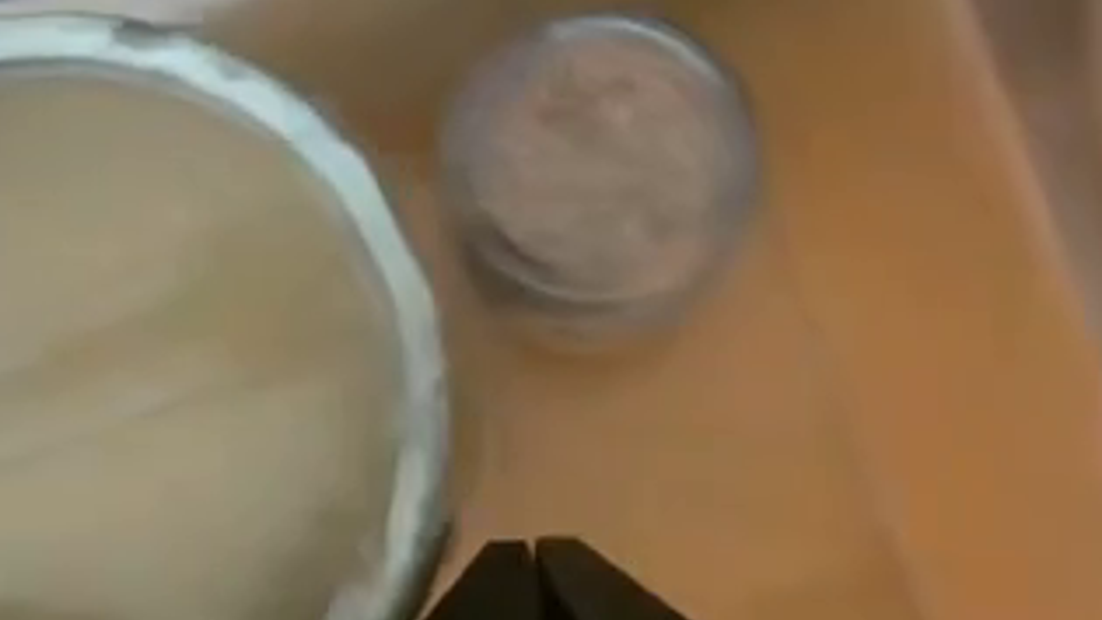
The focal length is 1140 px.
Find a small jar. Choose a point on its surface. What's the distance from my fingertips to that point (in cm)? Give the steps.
Where the fingertips would meet: at (546, 591), depth ≈ 11.0 cm
Small jar: at (599, 152), depth ≈ 13.3 cm
Ahead = object depth − fingertip depth = 13.3 − 11.0 = 2.3 cm
Right of the fingertips ≈ 0.8 cm
Down from the fingertips ≈ -4.7 cm
Straight-line distance = √(ahead² + right² + down²) = √(2.3² + 0.8² + (-4.7)²) = 5.3 cm
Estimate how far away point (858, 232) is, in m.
0.172
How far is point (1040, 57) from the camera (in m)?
0.180
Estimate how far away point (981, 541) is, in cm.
17.4
